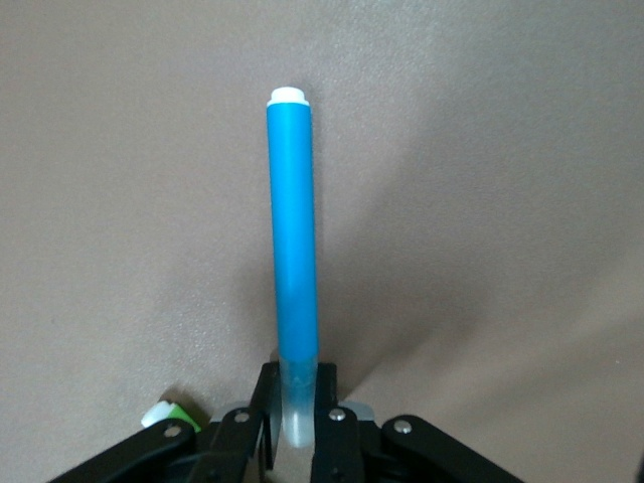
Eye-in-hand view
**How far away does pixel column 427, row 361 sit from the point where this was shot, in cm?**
About 15.4 centimeters

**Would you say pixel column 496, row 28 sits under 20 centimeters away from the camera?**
Yes

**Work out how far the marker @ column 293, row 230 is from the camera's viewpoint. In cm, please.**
About 13.0 centimeters

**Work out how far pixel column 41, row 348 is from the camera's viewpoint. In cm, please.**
About 16.1 centimeters

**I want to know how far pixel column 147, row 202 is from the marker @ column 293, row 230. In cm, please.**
About 6.3 centimeters

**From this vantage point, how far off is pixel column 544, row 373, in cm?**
About 15.3 centimeters

